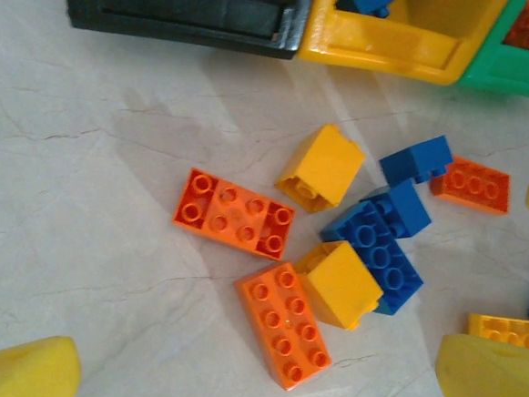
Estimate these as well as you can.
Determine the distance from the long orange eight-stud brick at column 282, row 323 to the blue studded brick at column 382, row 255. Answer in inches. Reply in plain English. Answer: The 3D distance between the long orange eight-stud brick at column 282, row 323 and the blue studded brick at column 382, row 255 comes to 3.0 inches.
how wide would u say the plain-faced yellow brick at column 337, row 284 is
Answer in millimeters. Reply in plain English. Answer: The width across the plain-faced yellow brick at column 337, row 284 works out to 37 millimeters.
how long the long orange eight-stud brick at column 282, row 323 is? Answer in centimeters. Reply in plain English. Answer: The length of the long orange eight-stud brick at column 282, row 323 is about 6.4 centimeters.
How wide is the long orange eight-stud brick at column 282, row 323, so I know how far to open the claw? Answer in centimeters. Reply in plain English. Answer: The breadth of the long orange eight-stud brick at column 282, row 323 is about 3.3 centimeters.
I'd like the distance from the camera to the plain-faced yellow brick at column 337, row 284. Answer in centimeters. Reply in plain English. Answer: From where the picture was taken, the plain-faced yellow brick at column 337, row 284 is about 19.5 centimeters away.
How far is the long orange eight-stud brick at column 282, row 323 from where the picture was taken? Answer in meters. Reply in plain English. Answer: In camera coordinates, the long orange eight-stud brick at column 282, row 323 has a depth of 0.195 meters.
